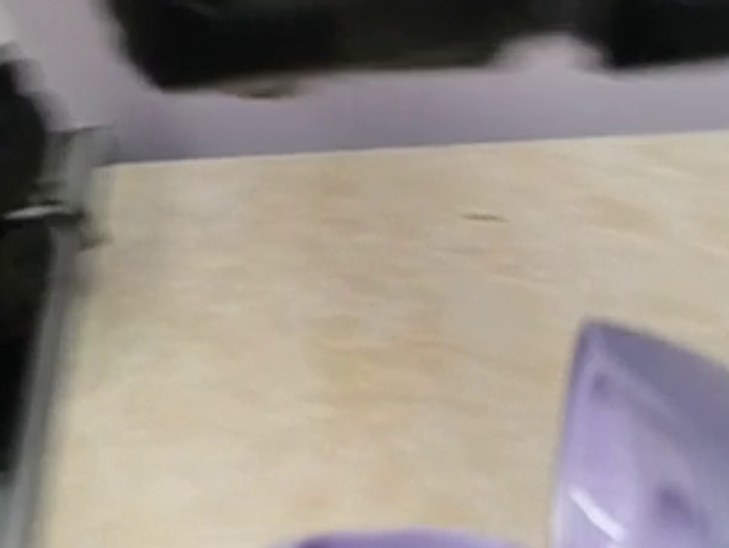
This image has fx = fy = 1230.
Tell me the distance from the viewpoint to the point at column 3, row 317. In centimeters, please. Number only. 58.3
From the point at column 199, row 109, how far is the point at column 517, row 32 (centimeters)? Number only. 68.7
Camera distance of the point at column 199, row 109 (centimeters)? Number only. 79.5
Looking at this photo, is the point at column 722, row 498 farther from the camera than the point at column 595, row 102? no
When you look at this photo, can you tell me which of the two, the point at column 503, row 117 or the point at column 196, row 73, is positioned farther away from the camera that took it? point at column 503, row 117
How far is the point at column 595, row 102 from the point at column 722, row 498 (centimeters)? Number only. 76.9
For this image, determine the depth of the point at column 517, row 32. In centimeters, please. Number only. 12.4
